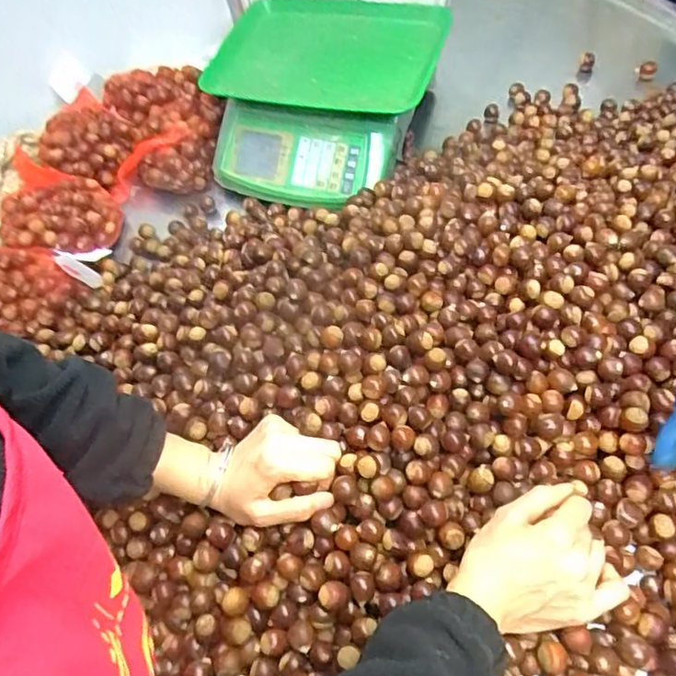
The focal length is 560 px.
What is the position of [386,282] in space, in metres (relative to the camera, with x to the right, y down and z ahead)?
(0.049, -0.055, 0.567)

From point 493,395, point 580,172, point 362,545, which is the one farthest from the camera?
point 580,172

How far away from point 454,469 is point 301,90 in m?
0.488

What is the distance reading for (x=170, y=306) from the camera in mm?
636

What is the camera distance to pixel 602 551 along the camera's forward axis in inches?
17.08

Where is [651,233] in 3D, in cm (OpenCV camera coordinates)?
(32.9, -10.9, 58.1)

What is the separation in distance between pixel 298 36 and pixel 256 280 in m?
0.371

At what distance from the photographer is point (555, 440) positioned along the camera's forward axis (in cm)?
49.4

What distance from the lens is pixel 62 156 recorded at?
0.776 metres

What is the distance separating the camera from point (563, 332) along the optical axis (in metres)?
0.511

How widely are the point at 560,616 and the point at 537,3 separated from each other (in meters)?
0.884

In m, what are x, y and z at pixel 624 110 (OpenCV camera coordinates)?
(0.372, -0.294, 0.728)

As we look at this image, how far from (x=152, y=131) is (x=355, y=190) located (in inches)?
12.13

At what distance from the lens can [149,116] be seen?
790mm

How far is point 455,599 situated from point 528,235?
1.222 ft

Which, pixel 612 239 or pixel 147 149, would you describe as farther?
pixel 147 149

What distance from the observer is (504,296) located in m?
0.568

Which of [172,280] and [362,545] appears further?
[172,280]

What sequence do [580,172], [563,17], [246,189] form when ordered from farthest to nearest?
[563,17]
[246,189]
[580,172]

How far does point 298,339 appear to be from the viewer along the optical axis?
1.834 feet

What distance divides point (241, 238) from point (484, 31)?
534 mm

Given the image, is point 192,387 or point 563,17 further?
point 563,17

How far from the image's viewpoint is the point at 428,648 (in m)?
0.351
